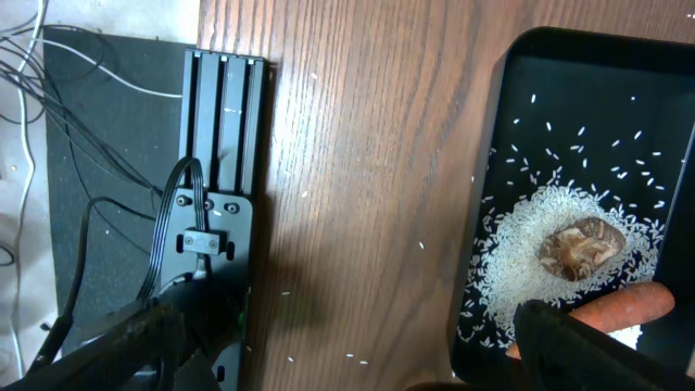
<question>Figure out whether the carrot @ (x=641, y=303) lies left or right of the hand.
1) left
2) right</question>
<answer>2</answer>
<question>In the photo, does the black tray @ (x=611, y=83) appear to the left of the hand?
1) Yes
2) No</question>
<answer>2</answer>
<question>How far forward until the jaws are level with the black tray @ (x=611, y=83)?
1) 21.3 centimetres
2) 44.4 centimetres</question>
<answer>1</answer>
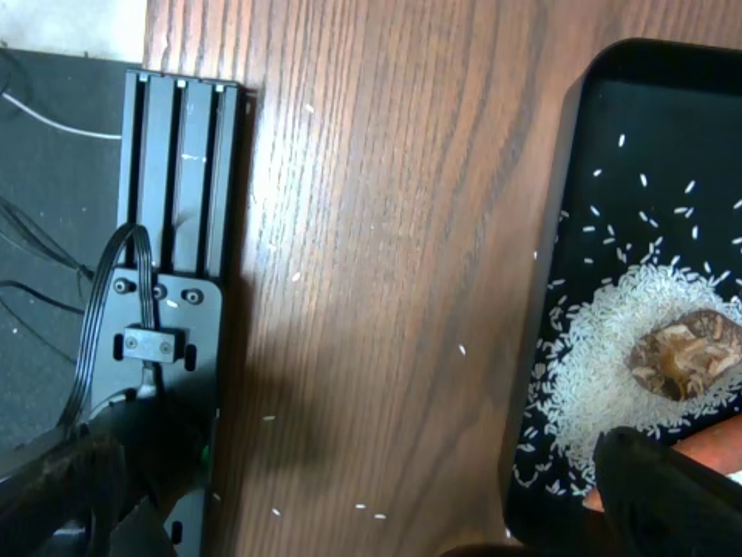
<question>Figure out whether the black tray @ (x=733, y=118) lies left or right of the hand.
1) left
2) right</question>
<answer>2</answer>
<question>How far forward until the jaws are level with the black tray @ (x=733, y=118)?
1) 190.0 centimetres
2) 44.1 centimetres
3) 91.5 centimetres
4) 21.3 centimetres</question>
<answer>4</answer>
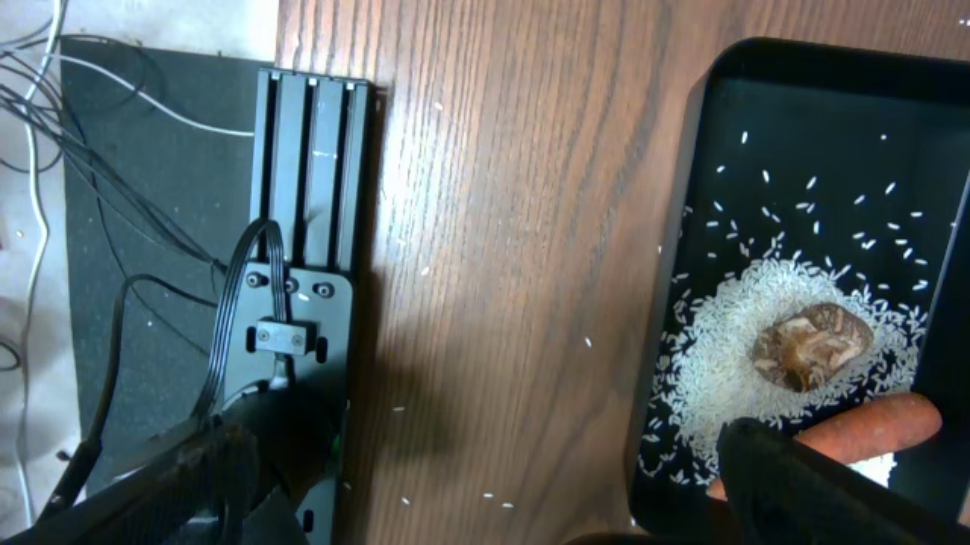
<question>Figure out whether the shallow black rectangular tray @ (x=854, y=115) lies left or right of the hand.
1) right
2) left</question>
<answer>1</answer>
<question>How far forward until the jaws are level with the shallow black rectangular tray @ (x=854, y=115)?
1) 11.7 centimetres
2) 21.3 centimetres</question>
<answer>2</answer>
